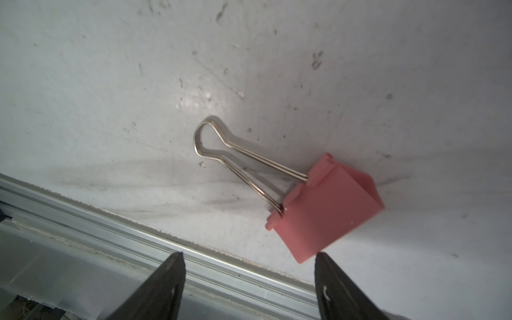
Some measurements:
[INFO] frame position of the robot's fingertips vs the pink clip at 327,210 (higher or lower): lower
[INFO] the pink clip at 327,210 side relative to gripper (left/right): right
